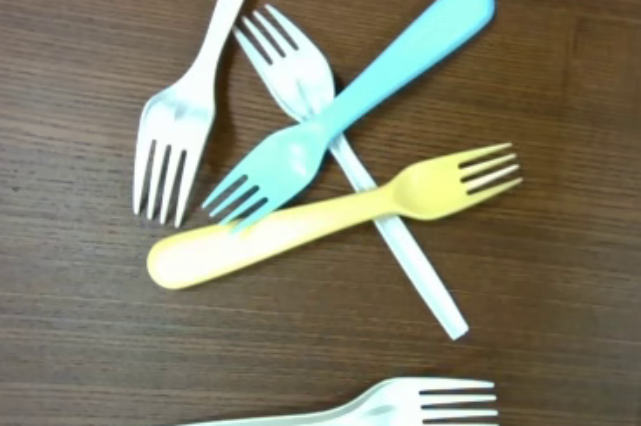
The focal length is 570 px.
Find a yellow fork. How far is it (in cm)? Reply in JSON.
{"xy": [427, 192], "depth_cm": 24.1}
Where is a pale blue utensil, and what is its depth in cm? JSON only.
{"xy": [275, 173], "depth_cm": 23.1}
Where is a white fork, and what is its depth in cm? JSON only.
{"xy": [386, 416], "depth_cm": 24.1}
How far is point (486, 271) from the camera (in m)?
0.251
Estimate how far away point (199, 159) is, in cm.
22.7
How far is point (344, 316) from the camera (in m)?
0.244
